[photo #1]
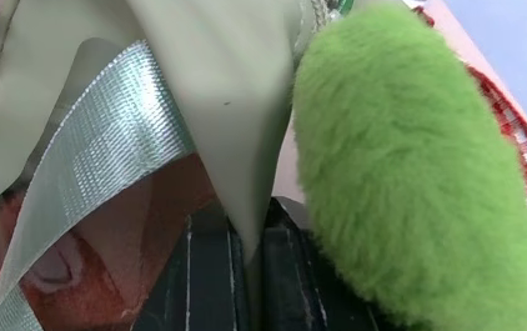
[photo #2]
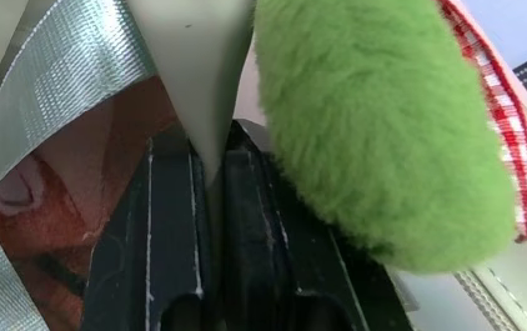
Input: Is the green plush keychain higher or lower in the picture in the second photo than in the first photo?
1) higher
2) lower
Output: 1
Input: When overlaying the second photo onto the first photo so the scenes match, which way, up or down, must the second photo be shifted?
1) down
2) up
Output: 1
